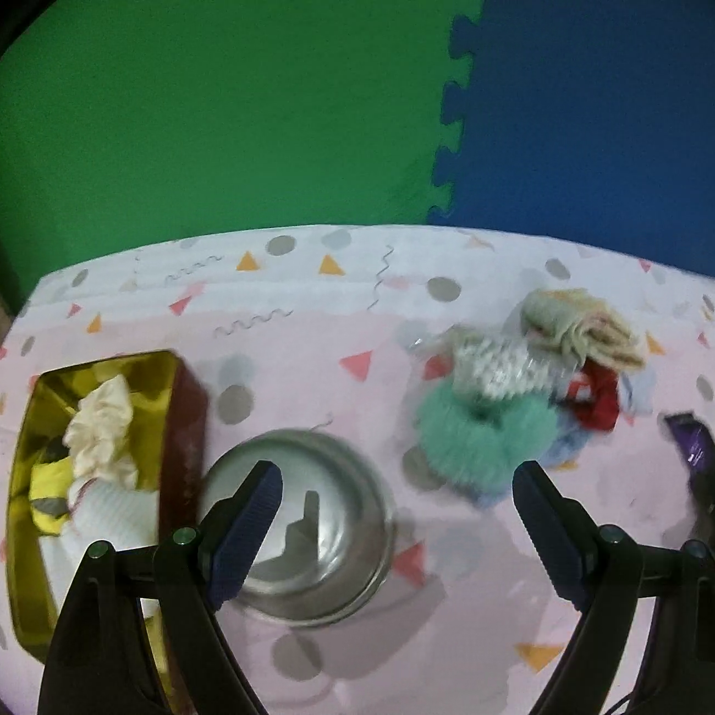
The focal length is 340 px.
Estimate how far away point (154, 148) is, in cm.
23.2
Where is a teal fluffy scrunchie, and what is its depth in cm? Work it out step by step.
Pixel: (474, 447)
Edge pixels: (476, 491), (489, 404)
Apparent size = √((489 - 476)² + (491 - 404)²) = 88 px
Real size ≈ 4.6 cm
Depth = focal length × real size / apparent size = 340 × 4.6 / 88 = 17.8 cm
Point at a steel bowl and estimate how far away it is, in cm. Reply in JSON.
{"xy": [322, 562], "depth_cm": 14.1}
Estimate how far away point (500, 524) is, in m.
0.192
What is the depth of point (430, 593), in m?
0.168
